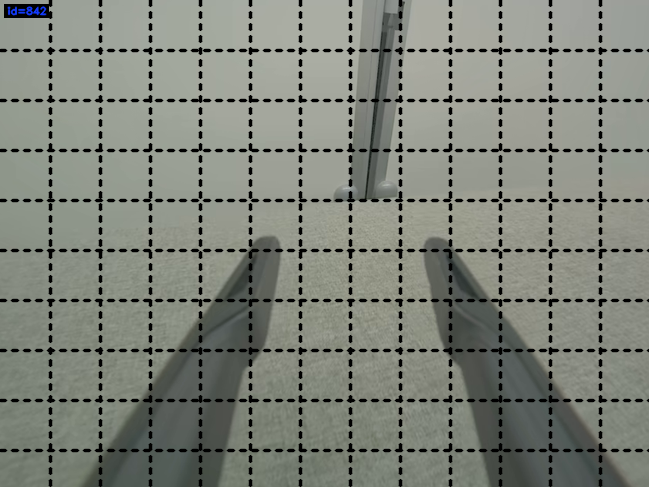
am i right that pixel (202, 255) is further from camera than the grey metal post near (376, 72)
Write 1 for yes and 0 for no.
0

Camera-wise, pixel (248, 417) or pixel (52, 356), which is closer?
pixel (248, 417)

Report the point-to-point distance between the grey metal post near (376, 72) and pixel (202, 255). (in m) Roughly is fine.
0.39 m

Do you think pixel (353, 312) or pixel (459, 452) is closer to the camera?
pixel (459, 452)

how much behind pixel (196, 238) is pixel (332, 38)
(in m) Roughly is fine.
0.20 m

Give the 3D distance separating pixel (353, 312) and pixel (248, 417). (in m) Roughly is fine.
0.07 m

